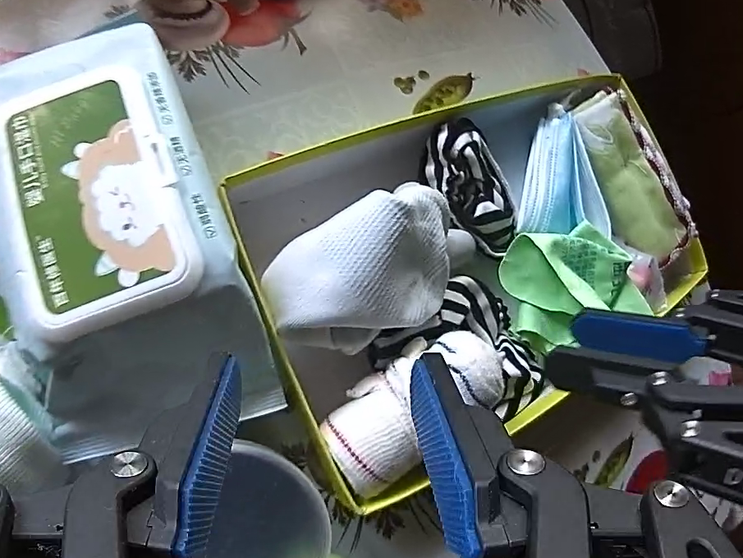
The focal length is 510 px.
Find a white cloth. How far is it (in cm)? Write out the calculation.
Position in the image: (367, 270)
Endpoints: (338, 213), (389, 327)
Apparent size = sqrt((389 - 338)^2 + (327 - 213)^2) = 125 px
Actual size: about 5.0 cm
Distance = focal length * actual size / apparent size = 510 * 5.0 / 125 = 20.4 cm
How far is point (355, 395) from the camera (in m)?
0.205
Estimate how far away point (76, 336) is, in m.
0.151
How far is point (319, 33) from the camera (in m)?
0.283
